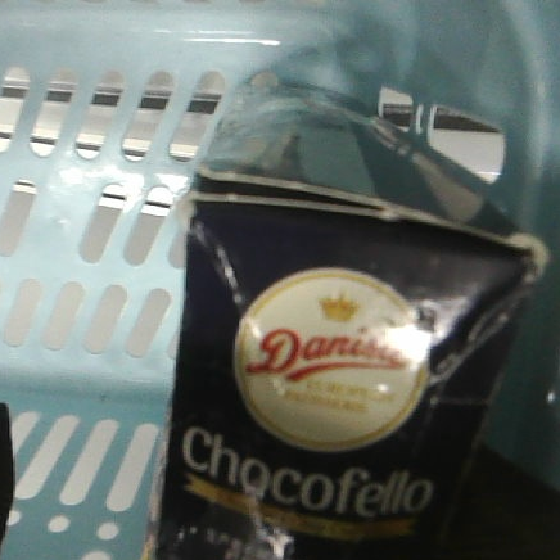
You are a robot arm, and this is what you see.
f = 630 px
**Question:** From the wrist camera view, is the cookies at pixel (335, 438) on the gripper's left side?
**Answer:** Nope.

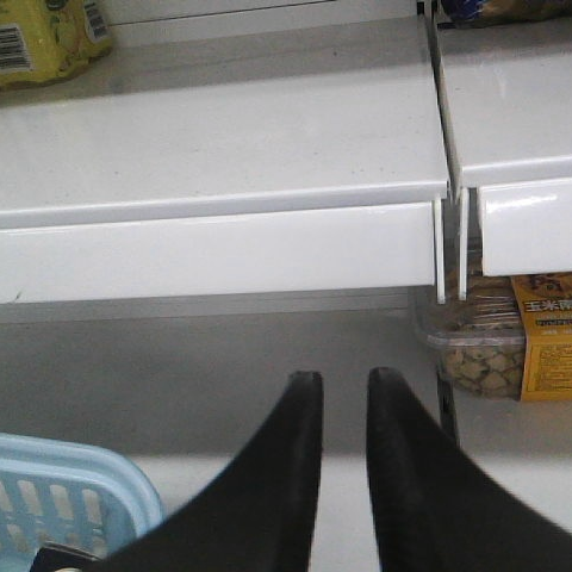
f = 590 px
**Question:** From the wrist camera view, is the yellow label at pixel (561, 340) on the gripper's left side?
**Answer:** Nope.

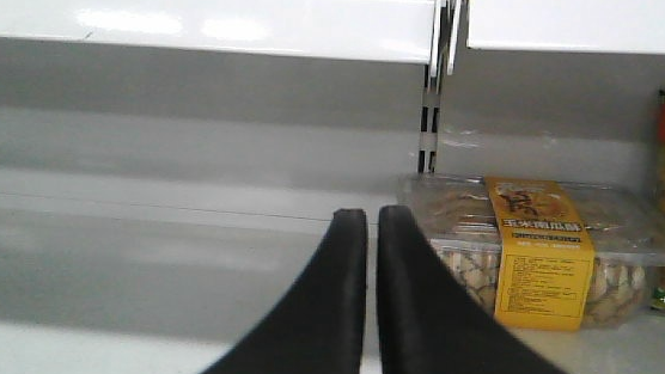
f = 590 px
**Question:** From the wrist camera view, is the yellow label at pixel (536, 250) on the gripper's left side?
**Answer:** Nope.

